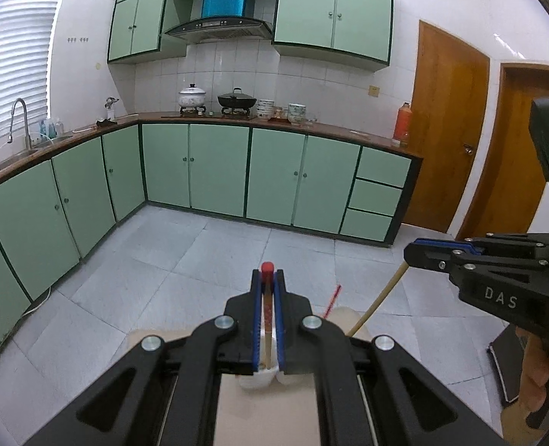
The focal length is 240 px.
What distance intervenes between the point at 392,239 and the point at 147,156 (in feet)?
6.816

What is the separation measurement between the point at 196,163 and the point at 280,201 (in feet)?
2.263

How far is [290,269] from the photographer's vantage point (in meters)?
1.448

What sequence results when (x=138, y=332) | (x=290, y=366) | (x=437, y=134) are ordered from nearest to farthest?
(x=290, y=366) → (x=138, y=332) → (x=437, y=134)

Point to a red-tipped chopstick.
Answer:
(266, 306)

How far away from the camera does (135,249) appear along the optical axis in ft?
4.559

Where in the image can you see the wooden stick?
(378, 300)

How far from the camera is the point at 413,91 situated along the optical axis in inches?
60.42

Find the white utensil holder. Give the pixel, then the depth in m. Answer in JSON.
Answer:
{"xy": [261, 378], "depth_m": 0.339}

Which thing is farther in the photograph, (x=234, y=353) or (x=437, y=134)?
(x=437, y=134)

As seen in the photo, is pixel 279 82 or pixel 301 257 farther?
pixel 279 82

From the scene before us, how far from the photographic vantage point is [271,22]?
4.736 ft

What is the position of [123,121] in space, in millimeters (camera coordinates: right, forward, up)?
(-1149, 1405, 775)

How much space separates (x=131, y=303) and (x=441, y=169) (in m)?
2.681

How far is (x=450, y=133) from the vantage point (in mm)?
1628

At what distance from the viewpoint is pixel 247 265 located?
1431 mm

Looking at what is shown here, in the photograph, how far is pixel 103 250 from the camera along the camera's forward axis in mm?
1309

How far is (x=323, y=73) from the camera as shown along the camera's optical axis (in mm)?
1626

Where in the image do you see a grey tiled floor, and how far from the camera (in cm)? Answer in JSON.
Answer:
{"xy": [197, 260], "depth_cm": 140.6}

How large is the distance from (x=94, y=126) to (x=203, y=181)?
101.2 centimetres

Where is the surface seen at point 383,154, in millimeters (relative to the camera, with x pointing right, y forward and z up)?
(715, 1378, 444)
